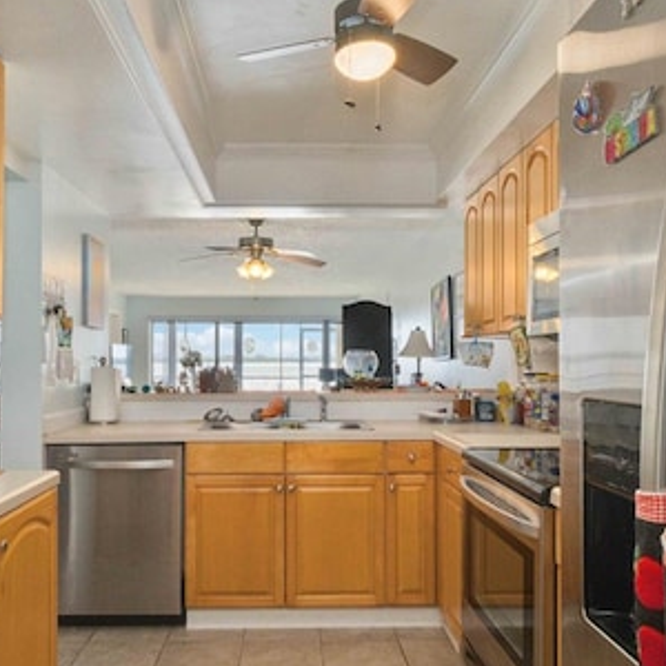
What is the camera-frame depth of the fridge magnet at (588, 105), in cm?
101.0
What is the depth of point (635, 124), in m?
0.872
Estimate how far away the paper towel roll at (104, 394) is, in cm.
353.5
